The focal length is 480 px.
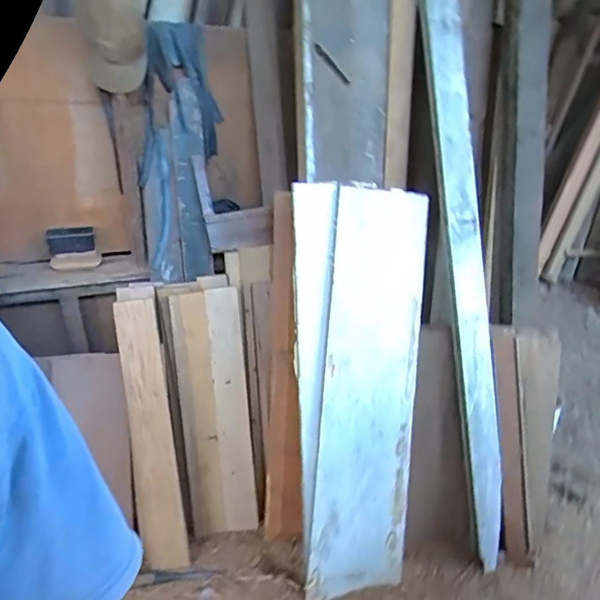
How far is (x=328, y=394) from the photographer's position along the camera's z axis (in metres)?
1.270

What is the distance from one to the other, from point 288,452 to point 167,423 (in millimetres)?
404

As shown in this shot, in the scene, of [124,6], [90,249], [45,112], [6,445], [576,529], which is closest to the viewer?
[6,445]

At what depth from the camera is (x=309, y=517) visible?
130.6cm

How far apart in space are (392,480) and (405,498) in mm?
68

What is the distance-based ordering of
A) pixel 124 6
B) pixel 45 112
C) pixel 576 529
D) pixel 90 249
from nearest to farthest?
pixel 124 6
pixel 45 112
pixel 90 249
pixel 576 529

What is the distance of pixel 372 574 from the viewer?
132.4cm

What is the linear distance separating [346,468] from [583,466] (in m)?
1.108

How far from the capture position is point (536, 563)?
59.18 inches

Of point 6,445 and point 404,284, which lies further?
point 404,284

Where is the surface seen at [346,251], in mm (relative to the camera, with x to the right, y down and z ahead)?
(126, -131, 1302)

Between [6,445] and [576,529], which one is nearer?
[6,445]

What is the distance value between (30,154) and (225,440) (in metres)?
0.993

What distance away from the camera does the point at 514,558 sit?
1478mm

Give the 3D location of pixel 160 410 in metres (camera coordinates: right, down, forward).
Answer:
(-0.389, 0.308, 1.345)

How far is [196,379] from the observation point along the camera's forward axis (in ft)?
4.629

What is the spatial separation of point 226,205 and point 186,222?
0.469ft

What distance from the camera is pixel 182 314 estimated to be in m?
1.369

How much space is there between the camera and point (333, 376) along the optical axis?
1.277 m

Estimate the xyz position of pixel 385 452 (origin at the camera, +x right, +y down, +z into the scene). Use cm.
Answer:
(24.5, 43.8, 137.6)

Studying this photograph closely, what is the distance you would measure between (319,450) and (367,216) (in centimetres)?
64.6

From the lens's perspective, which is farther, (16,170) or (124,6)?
(16,170)

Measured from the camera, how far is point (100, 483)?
1.151 feet
